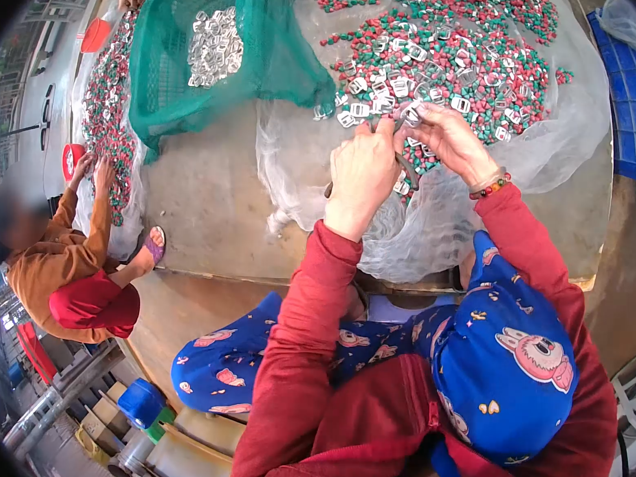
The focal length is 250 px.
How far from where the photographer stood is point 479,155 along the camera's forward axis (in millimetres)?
250

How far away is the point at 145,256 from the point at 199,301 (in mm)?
347

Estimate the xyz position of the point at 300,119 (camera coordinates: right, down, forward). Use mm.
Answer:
(-41, -262, 506)

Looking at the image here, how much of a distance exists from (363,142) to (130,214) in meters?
0.793

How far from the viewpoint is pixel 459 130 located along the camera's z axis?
9.98 inches

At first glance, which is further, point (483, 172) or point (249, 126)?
point (249, 126)

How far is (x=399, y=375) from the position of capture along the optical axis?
0.228m

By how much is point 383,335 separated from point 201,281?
761mm

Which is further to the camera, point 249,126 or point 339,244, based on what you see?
point 249,126

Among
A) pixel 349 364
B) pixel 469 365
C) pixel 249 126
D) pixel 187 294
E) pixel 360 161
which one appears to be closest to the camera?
pixel 469 365

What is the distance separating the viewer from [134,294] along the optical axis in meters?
0.735

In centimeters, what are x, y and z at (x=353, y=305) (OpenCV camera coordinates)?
(7.8, 15.1, 54.3)

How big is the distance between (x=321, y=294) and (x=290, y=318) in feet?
0.160

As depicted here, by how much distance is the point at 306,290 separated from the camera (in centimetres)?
27.9

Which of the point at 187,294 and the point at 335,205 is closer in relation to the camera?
the point at 335,205

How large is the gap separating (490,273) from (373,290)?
0.356 meters

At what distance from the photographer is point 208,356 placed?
29.2 centimetres

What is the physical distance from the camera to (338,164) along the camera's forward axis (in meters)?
0.271

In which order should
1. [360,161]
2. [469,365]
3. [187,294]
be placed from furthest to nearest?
[187,294] → [360,161] → [469,365]

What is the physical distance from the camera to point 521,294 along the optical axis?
0.175 m

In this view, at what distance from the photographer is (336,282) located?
272 mm

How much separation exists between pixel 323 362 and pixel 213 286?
0.737m

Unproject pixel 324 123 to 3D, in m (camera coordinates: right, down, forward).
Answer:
(0.011, -0.247, 0.496)
